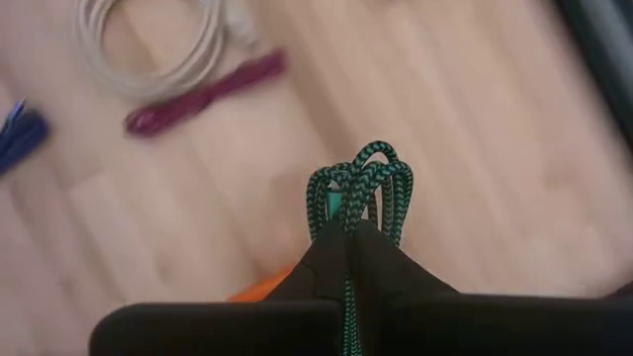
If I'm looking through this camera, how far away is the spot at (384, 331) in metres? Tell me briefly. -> Roughly 0.065 metres.
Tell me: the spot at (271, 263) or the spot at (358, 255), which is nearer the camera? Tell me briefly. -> The spot at (358, 255) is closer to the camera.
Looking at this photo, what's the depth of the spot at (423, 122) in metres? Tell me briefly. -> The depth is 0.320 metres.
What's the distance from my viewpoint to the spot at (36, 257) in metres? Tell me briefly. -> It's about 0.309 metres away.
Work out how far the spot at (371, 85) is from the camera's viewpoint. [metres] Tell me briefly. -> Close to 0.318 metres.
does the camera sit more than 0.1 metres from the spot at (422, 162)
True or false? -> True
